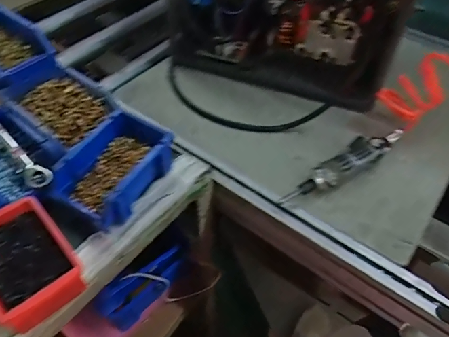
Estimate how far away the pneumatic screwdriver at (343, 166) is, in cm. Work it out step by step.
Edge pixels: (287, 201), (395, 129)
True size across the line of sight: about 21.5 cm
Apparent size = sqrt((395 - 287)^2 + (201 - 129)^2) = 130 px
Focal length: about 390 px
Depth = focal length * true size / apparent size = 390 * 21.5 / 130 = 64.5 cm
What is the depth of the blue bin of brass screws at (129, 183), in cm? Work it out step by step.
Edge pixels: (149, 123), (74, 210)
True size across the line of sight: about 16.3 cm
Apparent size = sqrt((149 - 74)^2 + (210 - 123)^2) = 115 px
Depth = focal length * true size / apparent size = 390 * 16.3 / 115 = 55.3 cm
